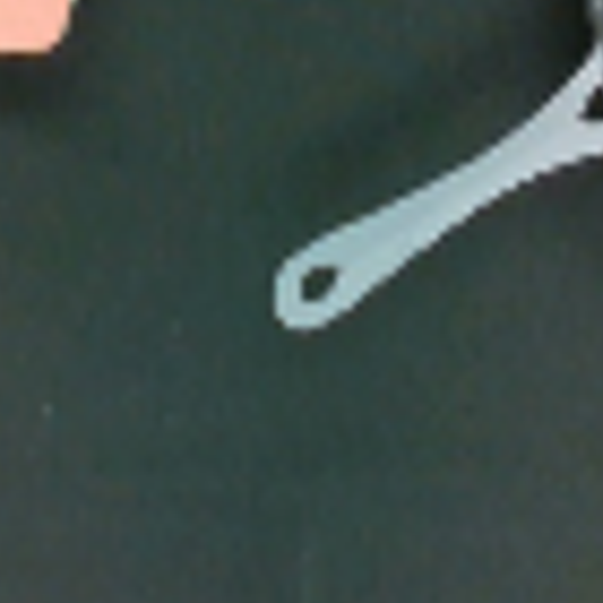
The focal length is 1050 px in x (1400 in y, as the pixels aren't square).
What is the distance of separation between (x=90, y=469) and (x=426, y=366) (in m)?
0.117

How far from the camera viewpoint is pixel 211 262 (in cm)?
33.3

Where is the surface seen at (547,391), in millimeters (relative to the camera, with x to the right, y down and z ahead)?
(82, 23, 360)

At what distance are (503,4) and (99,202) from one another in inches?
5.13

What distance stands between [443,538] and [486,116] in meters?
0.118

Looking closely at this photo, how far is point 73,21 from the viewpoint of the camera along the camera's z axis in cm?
30.3

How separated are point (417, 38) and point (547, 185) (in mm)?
57

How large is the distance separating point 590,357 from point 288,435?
4.03 inches

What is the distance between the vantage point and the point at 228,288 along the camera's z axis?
0.337 meters

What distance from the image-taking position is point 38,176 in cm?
31.9

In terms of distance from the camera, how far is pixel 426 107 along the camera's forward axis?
0.321 m

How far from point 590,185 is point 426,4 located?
7.1 cm

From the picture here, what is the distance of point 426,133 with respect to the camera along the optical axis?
324 mm

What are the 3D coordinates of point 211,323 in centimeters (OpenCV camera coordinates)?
(-2.9, 0.5, 34.1)

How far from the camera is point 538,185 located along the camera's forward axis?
1.099 ft

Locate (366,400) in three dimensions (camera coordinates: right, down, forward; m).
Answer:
(0.022, 0.025, 0.356)

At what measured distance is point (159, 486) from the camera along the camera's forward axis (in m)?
0.360

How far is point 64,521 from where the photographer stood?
1.187 feet
